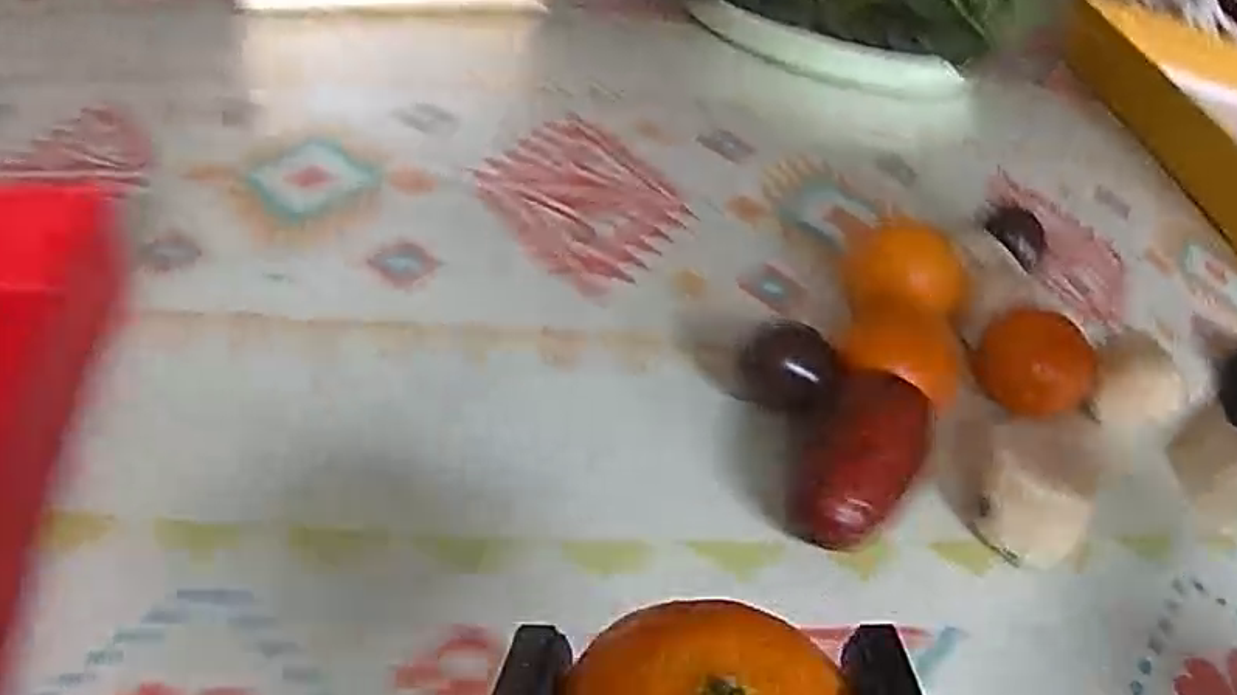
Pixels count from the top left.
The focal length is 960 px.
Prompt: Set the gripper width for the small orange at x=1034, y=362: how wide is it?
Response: 3.6 centimetres.

